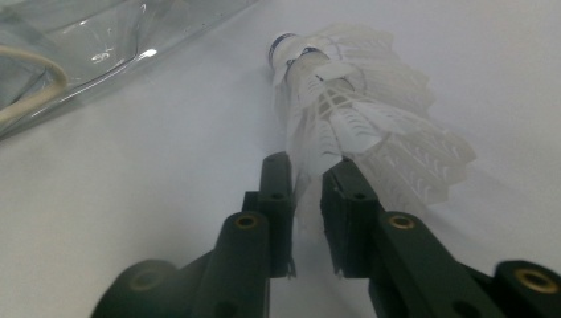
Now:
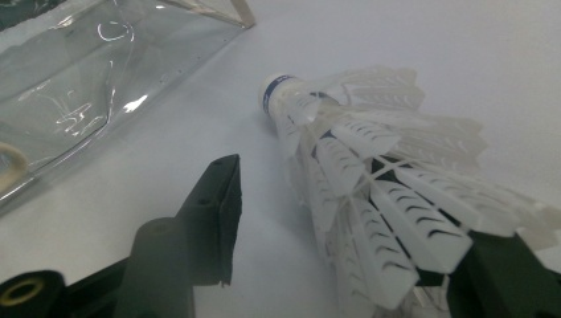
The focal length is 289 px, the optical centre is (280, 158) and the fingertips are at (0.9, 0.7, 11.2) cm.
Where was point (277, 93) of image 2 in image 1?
[280, 47]
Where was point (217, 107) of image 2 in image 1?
[230, 59]
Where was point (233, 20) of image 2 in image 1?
out of view
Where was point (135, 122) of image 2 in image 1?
[158, 63]
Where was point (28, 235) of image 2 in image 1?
[63, 139]
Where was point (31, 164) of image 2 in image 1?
[69, 85]
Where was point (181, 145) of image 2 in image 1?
[195, 85]
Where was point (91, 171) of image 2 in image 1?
[117, 97]
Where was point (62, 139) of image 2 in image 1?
[97, 67]
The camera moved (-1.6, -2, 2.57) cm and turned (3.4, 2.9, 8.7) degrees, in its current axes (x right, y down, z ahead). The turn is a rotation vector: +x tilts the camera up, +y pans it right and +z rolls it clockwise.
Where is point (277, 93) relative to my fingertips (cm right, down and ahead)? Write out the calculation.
Match in image 1: (280, 47)
Lens distortion: small
Corrected for the turn = (280, 47) rotated by (-3.4, -2.9, -8.7) degrees = (250, 68)
Disparity in x = 250 - 277 = -27 px
Pixels from centre = 250 - 280 = -30 px
Depth = (focal length · move right - pixels from centre · move ahead) / disparity = (289 · (-1.6) - (-30) · 2.57) / (-27) = (-462.4 - (-77.1)) / (-27) = -385.3 / (-27) = 14.3 cm
Right of the camera = (x - centre x) · depth / focal length = (277 - 280) · 14.3 / 289 = -0.1 cm
Down from the camera = (y - centre y) · depth / focal length = (93 - 158) · 14.3 / 289 = -3.2 cm
From the fingertips = (right, down, depth) - fingertips = (-0.1, -3.2, 14.3) - (0.9, 0.7, 11.2) = (-1.0, -3.9, 3.1) cm
Between the fingers? no
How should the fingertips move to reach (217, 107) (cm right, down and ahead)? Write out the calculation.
Match in image 1: (230, 59)
Lens distortion: small
Corrected for the turn = (230, 59) rotated by (-3.4, -2.9, -8.7) degrees = (203, 86)
Disparity in y = 86 - 107 = -21 px
Pixels from centre = 86 - 158 = -72 px
Depth = (focal length · move down - pixels from centre · move ahead) / disparity = (289 · (-2) - (-72) · 2.57) / (-21) = (-578 - (-185.04)) / (-21) = -392.96 / (-21) = 18.7 cm
Right of the camera = (x - centre x) · depth / focal length = (217 - 280) · 18.7 / 289 = -4.1 cm
Down from the camera = (y - centre y) · depth / focal length = (107 - 158) · 18.7 / 289 = -3.3 cm
From the fingertips = (right, down, depth) - fingertips = (-4.1, -3.3, 18.7) - (0.9, 0.7, 11.2) = (-5.0, -4.0, 7.5) cm
Between the fingers? no
